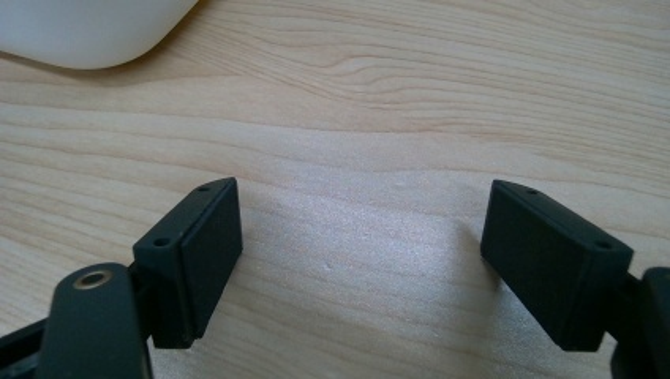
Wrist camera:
- I need to know: is point 617,41 nearer the camera than point 346,160 is?
A. No B. Yes
- A
- i need the depth for point 361,217
A. 0.20m B. 0.11m
- B
- Can you estimate how far point 195,292 is from point 76,68?
A. 0.06m B. 0.11m
- B
- Do you think point 76,68 or point 299,359 is closer to the camera?
A. point 76,68 B. point 299,359
- B
- How far is point 195,292 from where the picture was taken?
A. 0.03m B. 0.07m
- B
- In this picture, how far from the camera is point 103,46?
A. 0.06m B. 0.12m
- B
- How much distance lies between point 361,217 and point 299,359, point to point? No need to be exact.
- 0.04m
